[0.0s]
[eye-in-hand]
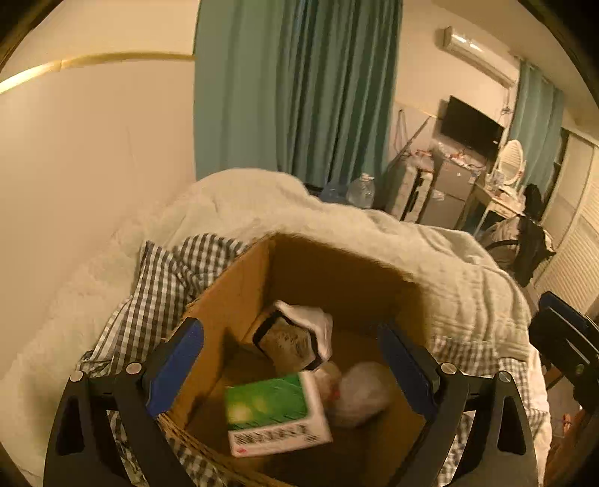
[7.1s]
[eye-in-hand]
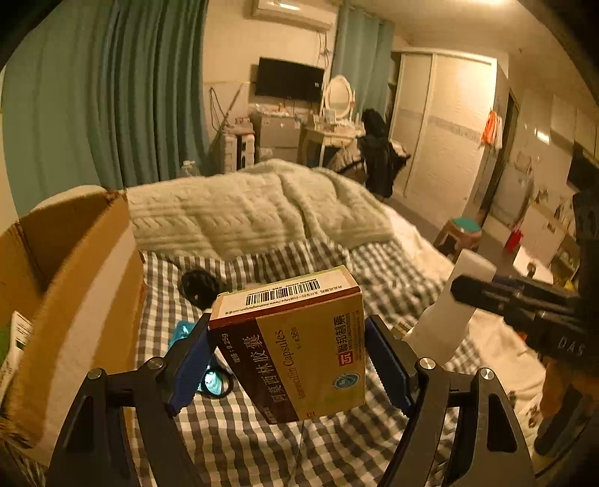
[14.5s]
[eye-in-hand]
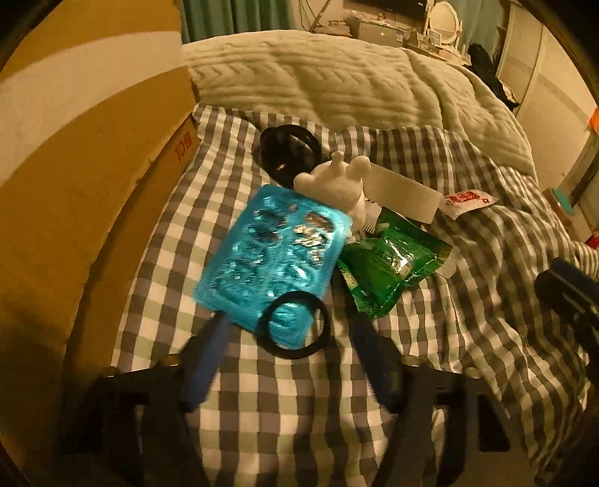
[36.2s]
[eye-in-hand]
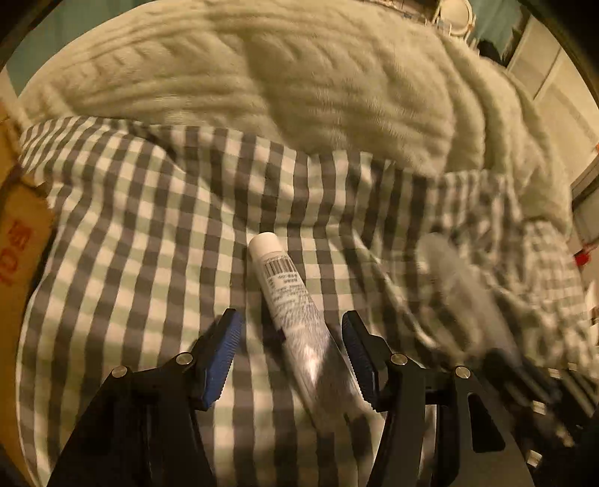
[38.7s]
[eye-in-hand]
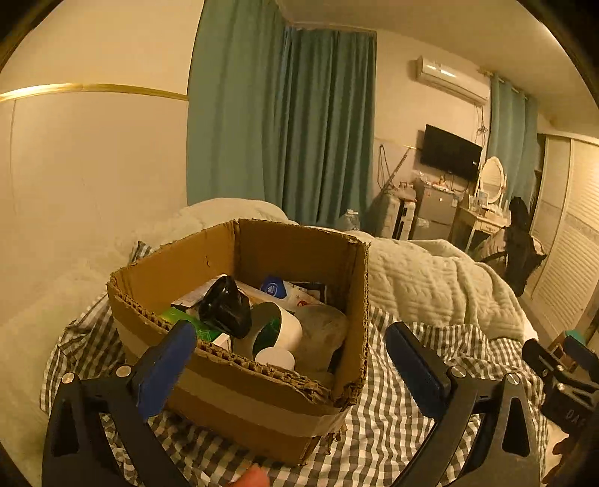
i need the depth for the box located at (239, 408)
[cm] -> 13.2 cm.
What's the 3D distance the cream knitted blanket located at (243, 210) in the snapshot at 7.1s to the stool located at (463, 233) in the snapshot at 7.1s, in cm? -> 138.4 cm.
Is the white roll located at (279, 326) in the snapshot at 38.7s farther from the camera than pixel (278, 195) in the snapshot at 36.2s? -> Yes.
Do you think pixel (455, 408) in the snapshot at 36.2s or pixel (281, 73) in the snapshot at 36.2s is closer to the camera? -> Pixel (455, 408) in the snapshot at 36.2s.
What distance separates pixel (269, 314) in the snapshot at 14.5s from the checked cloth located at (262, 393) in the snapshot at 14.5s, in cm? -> 4.2 cm.
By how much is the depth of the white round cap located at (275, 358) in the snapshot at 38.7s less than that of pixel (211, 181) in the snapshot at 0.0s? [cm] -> 51.4 cm.
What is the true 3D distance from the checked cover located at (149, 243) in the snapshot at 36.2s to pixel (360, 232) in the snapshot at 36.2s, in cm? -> 13.7 cm.
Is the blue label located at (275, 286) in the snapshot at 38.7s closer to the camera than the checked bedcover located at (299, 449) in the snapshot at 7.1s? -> No.
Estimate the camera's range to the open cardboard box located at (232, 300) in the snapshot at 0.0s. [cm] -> 26.4 cm.
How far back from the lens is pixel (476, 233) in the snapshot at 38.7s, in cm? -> 166.5 cm.
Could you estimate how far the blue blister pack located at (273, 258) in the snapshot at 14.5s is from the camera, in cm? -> 13.1 cm.
